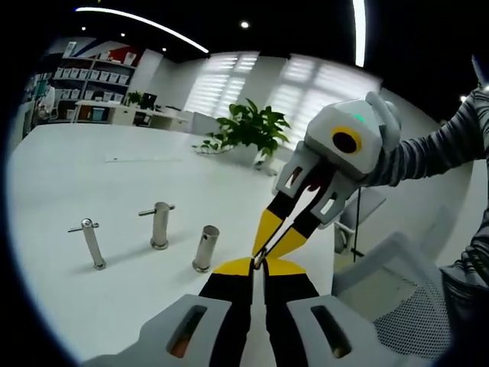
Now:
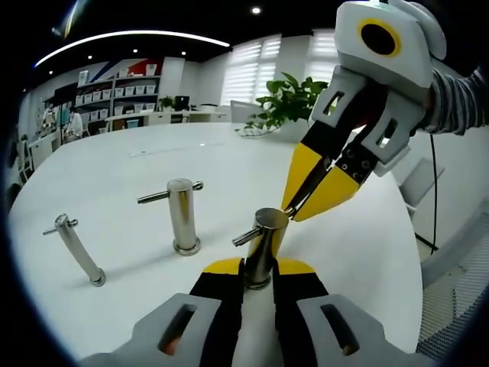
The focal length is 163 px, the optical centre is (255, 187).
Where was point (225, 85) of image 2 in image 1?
[193, 91]
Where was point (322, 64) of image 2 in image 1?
[289, 88]
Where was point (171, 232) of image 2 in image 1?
[151, 233]
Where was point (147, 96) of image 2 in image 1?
[118, 86]
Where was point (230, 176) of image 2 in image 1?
[186, 194]
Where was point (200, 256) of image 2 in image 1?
[168, 251]
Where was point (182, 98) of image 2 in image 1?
[149, 96]
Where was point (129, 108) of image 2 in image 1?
[99, 94]
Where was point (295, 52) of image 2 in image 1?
[267, 72]
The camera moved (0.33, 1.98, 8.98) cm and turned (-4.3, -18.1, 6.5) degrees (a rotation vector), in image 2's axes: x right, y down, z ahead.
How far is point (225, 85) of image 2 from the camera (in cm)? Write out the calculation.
Same point in image 1: (193, 91)
Lens distortion: too large to triangulate
Depth by eye ~ 367.2 cm
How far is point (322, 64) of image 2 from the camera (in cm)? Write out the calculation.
Same point in image 1: (289, 88)
Lens distortion: too large to triangulate
Depth by eye ~ 191.8 cm
